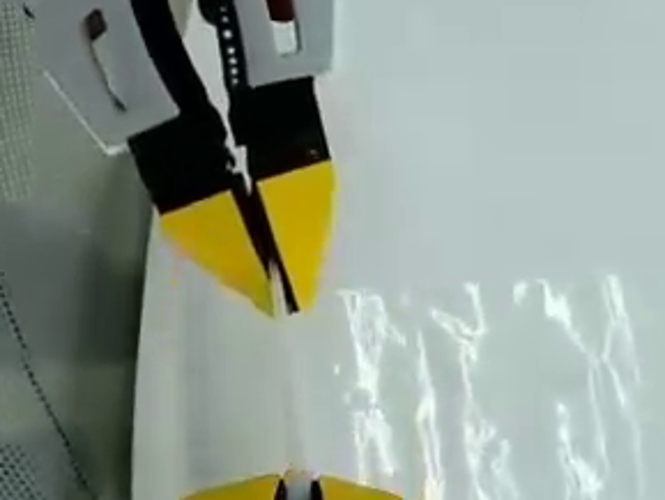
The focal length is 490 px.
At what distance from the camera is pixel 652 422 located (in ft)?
0.665

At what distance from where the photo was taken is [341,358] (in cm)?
20.3

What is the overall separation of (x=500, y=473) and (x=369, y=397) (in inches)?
2.71

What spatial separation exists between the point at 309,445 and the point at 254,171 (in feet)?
0.396

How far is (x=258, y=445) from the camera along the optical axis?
18.1 centimetres

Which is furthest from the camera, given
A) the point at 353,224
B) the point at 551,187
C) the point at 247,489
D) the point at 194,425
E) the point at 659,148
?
the point at 659,148

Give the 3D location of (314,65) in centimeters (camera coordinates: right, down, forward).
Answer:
(-0.4, -4.3, 10.8)

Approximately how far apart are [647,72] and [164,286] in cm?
41.7

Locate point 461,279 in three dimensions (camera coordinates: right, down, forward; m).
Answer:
(0.062, 0.014, 0.226)

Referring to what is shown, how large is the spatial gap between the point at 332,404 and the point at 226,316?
59 mm

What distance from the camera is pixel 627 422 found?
20.2 centimetres

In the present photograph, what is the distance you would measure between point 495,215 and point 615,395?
0.114 meters

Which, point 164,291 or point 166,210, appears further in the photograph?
point 164,291

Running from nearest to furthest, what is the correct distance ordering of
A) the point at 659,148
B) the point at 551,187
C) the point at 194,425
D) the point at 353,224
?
the point at 194,425
the point at 353,224
the point at 551,187
the point at 659,148

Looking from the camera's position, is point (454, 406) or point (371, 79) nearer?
point (454, 406)

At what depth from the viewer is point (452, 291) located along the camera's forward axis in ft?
0.733

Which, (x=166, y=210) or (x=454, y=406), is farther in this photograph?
(x=454, y=406)

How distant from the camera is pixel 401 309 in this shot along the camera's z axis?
0.709 ft

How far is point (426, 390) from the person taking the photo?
0.657ft

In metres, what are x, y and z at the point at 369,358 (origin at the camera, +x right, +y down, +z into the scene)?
(0.016, 0.046, 0.204)

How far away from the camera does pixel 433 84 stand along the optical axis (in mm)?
287

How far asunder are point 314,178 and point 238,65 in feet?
0.107

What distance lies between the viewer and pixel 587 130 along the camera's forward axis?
0.952ft
